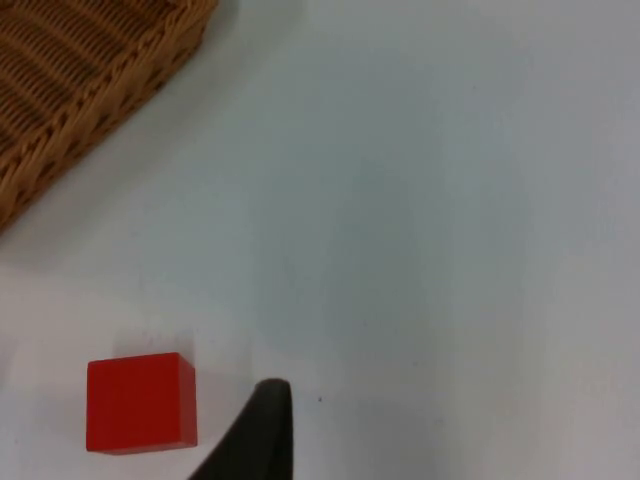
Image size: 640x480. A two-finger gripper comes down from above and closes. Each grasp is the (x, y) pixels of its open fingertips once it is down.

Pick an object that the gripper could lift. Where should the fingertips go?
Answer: [[85, 417], [210, 400]]

